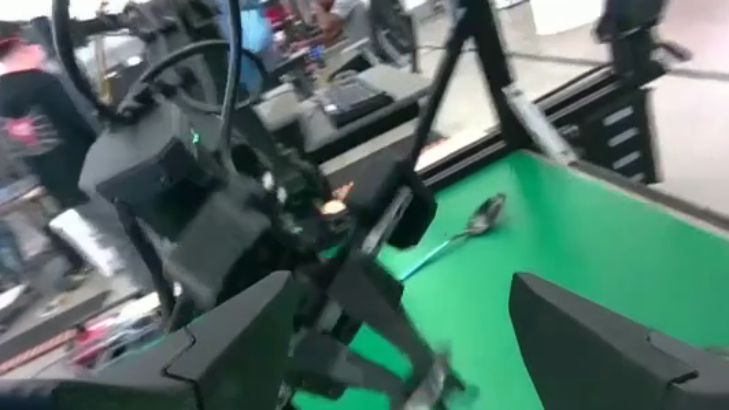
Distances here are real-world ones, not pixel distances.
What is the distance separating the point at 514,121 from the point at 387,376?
1.899 ft

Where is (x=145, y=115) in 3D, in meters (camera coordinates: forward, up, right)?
(0.247, 0.050, -0.122)

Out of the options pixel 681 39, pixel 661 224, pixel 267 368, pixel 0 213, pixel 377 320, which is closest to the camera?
pixel 267 368

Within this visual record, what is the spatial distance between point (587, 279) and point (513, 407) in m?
0.155

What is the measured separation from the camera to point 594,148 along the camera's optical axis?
2.404 feet

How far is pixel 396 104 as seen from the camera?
1.019 m

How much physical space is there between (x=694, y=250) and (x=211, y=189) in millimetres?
420

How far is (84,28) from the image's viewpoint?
95.9cm

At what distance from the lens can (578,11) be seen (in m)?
3.751

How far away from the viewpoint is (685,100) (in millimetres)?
2326

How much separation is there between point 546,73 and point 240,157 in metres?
3.437

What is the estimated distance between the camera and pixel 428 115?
2.185 ft

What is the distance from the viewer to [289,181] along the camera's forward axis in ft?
2.077

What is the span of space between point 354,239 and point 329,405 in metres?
0.254

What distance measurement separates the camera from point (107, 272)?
141.32 inches

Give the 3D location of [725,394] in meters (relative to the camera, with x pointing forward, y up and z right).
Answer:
(0.052, -0.022, 0.043)

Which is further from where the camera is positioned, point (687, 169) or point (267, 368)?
point (687, 169)

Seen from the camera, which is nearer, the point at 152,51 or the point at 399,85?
the point at 152,51

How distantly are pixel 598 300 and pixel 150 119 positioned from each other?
387 mm

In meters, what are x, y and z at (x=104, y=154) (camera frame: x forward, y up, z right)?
(0.237, 0.027, -0.139)

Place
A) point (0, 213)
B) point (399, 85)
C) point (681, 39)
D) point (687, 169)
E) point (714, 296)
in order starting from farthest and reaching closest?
point (0, 213), point (681, 39), point (687, 169), point (399, 85), point (714, 296)

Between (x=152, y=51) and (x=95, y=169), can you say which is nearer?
(x=95, y=169)

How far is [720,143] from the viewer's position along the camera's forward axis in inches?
75.45
